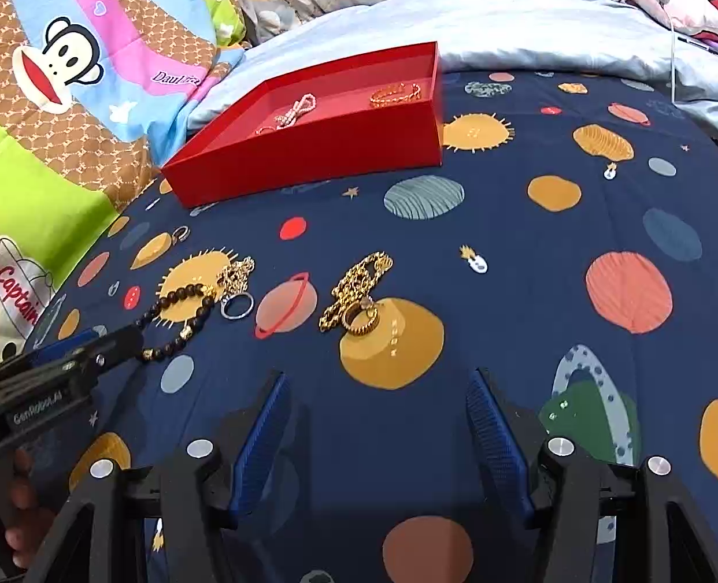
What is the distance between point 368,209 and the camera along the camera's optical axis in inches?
8.72

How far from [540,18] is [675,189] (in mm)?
604

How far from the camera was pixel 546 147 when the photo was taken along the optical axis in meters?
0.221

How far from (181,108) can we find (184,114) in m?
0.030

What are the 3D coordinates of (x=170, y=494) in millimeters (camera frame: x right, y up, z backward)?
(-40, -42, -58)

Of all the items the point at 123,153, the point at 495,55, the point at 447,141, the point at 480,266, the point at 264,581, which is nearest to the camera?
the point at 264,581

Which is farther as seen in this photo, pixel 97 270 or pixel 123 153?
pixel 123 153

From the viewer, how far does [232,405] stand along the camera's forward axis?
15.4 centimetres

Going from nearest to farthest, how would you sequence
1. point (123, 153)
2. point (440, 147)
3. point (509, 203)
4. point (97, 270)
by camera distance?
point (509, 203) < point (440, 147) < point (97, 270) < point (123, 153)

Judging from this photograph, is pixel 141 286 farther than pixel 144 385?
Yes

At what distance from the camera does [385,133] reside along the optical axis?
21.9 centimetres

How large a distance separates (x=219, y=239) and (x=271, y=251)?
0.060 metres

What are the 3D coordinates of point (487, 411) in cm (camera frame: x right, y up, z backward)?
(3.5, -3.3, -9.1)

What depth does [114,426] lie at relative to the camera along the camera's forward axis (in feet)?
0.534

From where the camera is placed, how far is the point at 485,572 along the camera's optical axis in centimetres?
8.3

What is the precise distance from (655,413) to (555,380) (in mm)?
45

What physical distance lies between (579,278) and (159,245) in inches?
12.34

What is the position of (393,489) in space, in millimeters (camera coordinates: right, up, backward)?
(11, -70, -112)

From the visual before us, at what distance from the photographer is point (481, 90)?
318 millimetres

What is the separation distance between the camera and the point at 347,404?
140mm

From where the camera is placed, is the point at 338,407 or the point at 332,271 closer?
the point at 338,407

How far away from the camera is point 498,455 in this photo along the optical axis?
79mm

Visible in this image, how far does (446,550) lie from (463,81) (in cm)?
42.6
